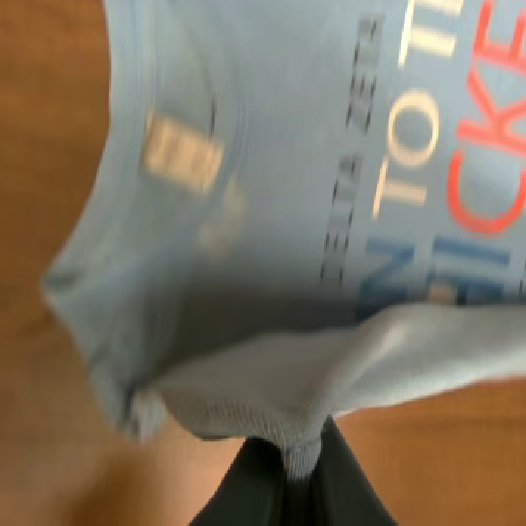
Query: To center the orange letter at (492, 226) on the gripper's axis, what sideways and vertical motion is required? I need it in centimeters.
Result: Right by 12.2 cm, down by 4.0 cm.
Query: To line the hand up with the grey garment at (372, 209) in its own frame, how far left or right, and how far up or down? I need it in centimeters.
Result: Right by 4.4 cm, down by 2.5 cm.
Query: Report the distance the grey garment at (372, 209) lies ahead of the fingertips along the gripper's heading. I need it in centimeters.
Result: 19.9 cm.
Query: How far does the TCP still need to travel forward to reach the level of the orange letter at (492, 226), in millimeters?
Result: 210 mm.
